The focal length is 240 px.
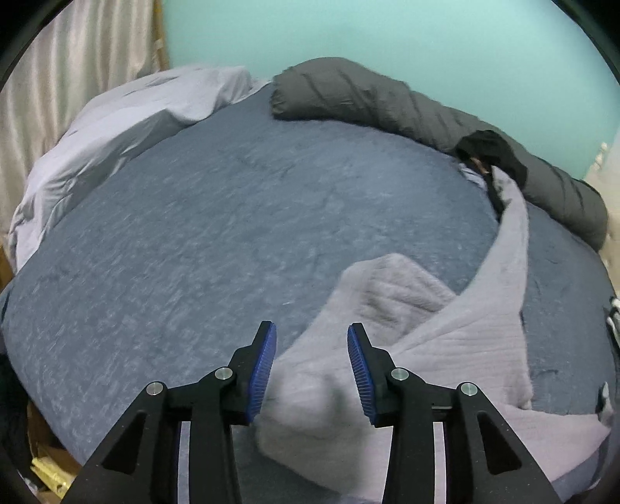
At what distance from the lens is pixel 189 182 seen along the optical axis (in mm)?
422

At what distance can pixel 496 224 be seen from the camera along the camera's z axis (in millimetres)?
497

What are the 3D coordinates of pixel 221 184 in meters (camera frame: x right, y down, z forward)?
(-0.176, -0.158, 0.429)

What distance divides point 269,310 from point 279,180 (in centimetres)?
28.9

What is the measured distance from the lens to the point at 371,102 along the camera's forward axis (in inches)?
25.38

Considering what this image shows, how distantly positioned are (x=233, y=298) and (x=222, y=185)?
256 mm

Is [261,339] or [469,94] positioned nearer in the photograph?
[261,339]

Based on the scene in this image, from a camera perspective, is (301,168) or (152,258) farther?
(301,168)

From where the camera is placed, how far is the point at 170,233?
331 millimetres

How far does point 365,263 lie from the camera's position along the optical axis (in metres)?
0.338

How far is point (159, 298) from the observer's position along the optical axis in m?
0.261

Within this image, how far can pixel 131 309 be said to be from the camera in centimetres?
24.2

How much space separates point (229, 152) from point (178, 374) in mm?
508

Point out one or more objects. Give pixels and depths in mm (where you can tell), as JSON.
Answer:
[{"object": "pale lilac cover", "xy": [116, 128]}, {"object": "dark grey rolled duvet", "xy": [388, 101], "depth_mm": 643}, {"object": "light grey knit garment", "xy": [446, 349], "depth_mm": 218}, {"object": "blue bed sheet", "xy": [194, 233], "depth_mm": 340}, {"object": "black garment", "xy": [488, 147], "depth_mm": 593}]

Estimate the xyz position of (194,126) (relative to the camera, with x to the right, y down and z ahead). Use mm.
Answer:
(-380, -452, 619)

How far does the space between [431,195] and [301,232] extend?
14.18 inches

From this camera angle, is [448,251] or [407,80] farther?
[407,80]

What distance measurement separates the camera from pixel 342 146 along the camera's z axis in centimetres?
60.6
